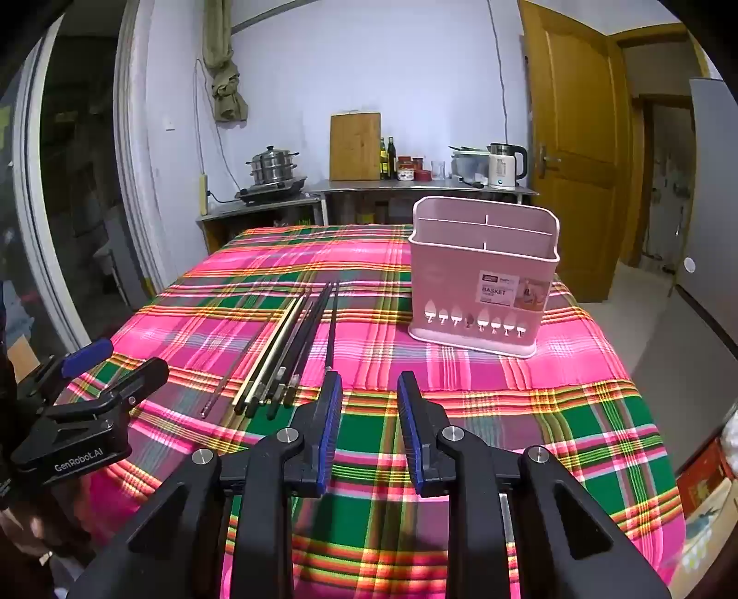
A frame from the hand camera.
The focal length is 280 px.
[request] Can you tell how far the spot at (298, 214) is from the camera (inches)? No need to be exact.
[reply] 55
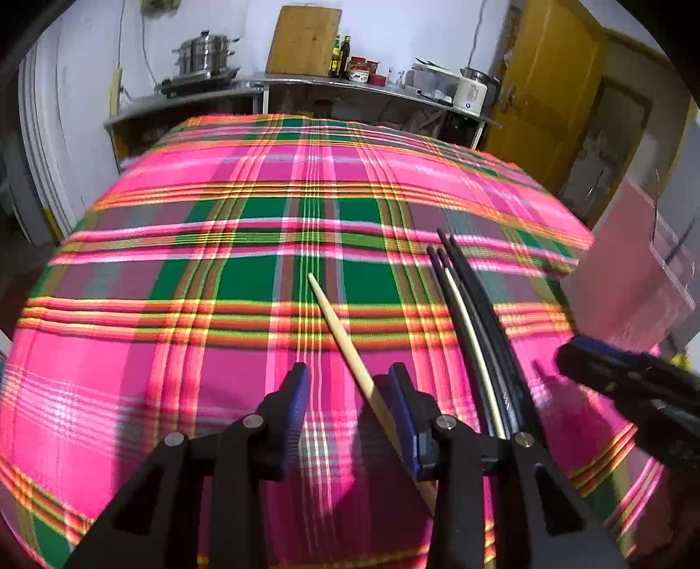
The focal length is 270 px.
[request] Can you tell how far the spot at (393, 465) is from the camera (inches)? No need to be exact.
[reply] 4
